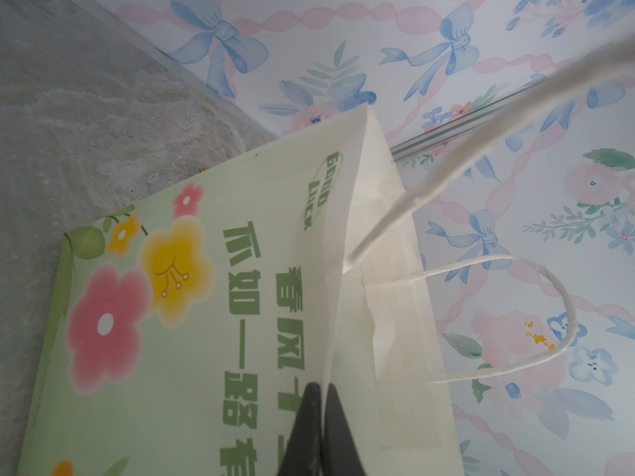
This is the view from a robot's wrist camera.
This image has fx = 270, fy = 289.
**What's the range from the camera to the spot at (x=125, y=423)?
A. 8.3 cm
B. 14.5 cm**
B.

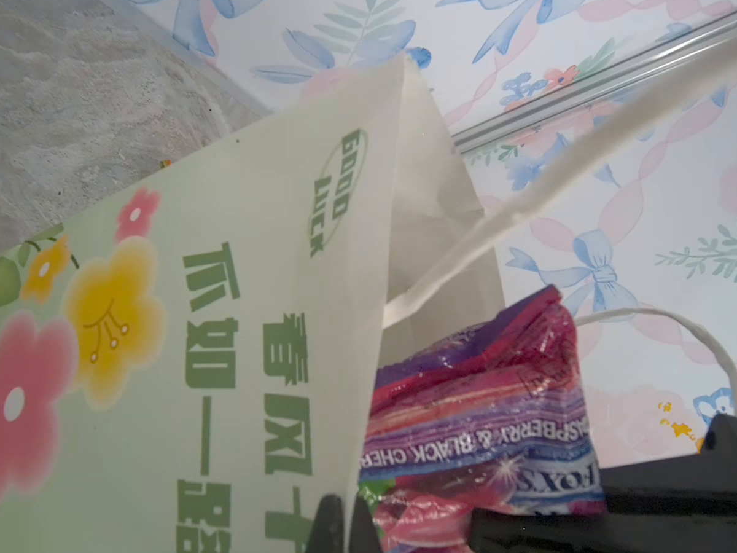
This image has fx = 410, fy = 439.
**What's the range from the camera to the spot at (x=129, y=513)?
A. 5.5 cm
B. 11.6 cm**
B.

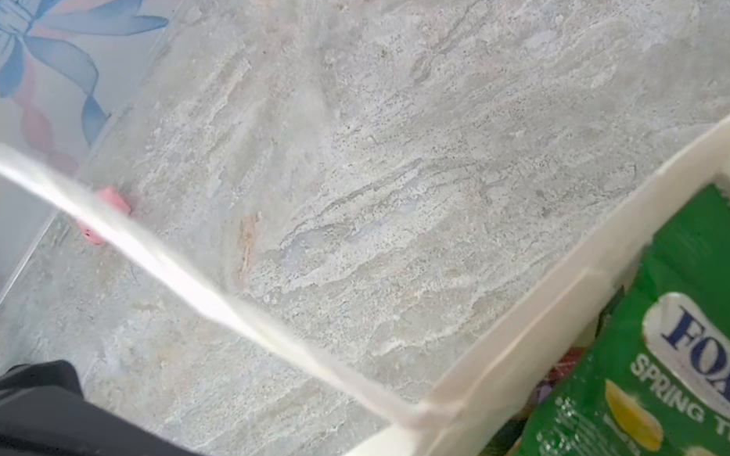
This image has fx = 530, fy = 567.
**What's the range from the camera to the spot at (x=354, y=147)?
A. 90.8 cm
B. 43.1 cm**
B.

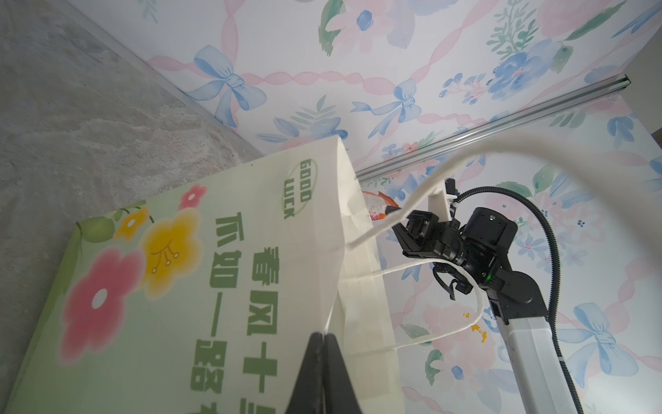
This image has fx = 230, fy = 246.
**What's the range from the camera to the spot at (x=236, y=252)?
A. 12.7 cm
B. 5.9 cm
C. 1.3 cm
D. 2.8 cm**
A.

